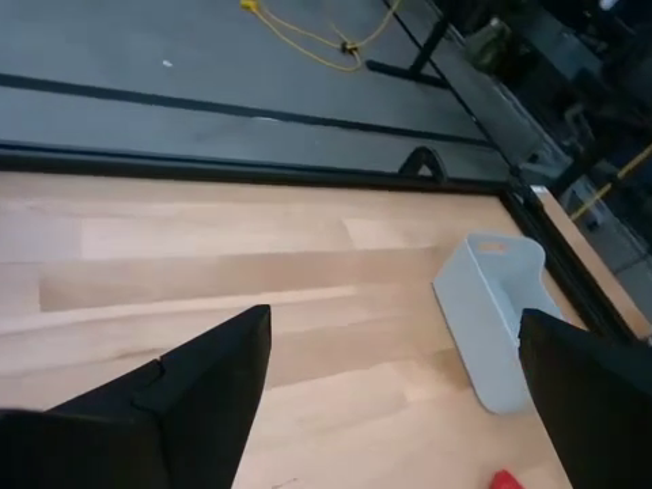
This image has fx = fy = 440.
(1) What depth would a depth sensor at the camera report for the spot at (303, 110)? Give it in m.
Solution: 2.24m
(2) What depth would a depth sensor at the camera report for the spot at (406, 220)? Give it in m.
Solution: 0.60m
(3) What depth would a depth sensor at the camera report for the translucent grey-blue bin at (497, 319)? Give it in m.
Solution: 0.44m
(4) What depth would a depth sensor at the camera report for the spot at (421, 80)? Give it in m.
Solution: 3.09m
(5) What depth would a depth sensor at the camera report for the spot at (75, 374)? Give it in m.
Solution: 0.33m
